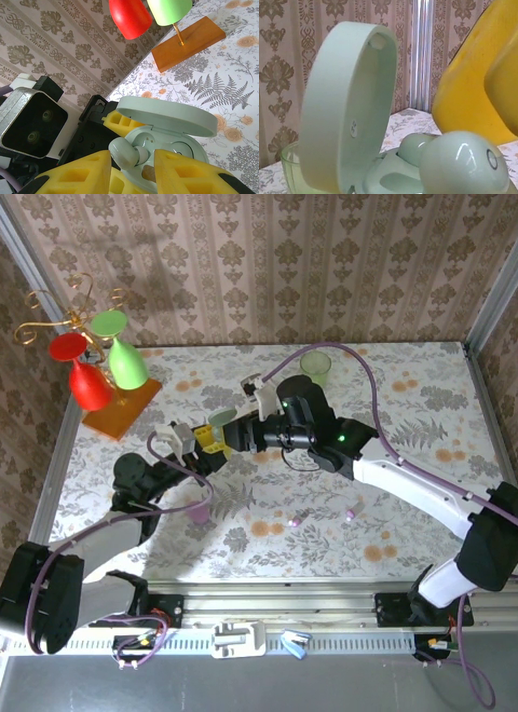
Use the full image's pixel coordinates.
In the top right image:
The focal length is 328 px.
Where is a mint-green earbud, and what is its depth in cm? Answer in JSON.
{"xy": [462, 170], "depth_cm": 6.3}
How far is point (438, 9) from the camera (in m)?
0.88
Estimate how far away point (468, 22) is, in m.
0.84
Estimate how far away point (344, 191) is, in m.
0.08
